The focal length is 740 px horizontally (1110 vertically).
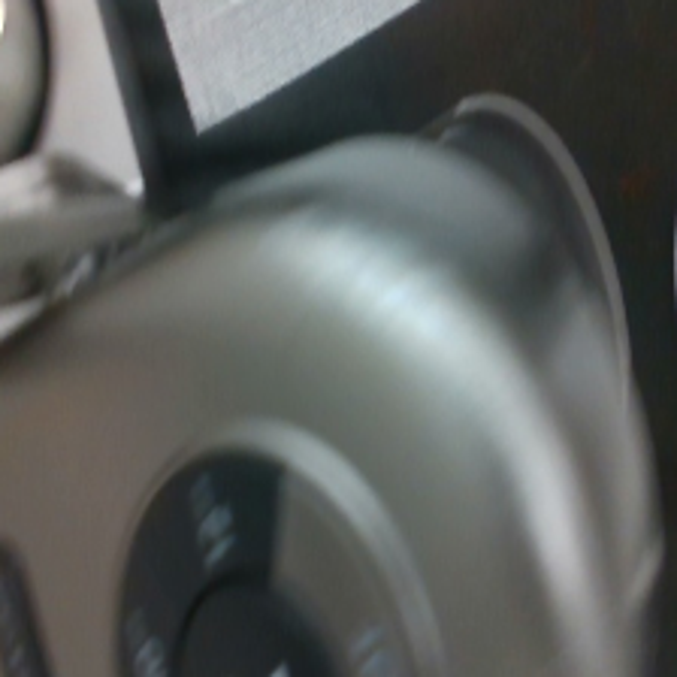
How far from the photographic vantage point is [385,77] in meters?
0.471

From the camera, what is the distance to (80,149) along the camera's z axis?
32.4 centimetres

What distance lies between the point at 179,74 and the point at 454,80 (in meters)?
0.172

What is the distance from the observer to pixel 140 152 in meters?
0.350

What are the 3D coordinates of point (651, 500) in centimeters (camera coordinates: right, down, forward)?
(19.9, 7.1, 49.5)

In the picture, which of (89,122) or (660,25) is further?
(660,25)

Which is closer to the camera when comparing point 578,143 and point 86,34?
point 86,34

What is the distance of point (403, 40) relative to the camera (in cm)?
47.1

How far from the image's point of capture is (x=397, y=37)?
0.471m

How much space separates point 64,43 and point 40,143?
3.0 centimetres

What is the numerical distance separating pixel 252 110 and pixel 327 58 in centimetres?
5.2

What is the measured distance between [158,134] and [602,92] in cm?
28.3

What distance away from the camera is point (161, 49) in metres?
0.456

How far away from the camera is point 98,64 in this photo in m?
0.325

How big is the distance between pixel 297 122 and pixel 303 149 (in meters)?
0.012

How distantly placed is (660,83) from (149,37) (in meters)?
0.326

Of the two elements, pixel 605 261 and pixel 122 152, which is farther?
pixel 605 261

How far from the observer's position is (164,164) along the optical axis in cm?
45.4

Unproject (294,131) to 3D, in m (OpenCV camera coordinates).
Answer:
(-0.034, -0.087, 0.465)

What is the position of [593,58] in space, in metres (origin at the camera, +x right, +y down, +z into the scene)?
(0.158, -0.121, 0.484)

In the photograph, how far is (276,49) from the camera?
46.4 cm
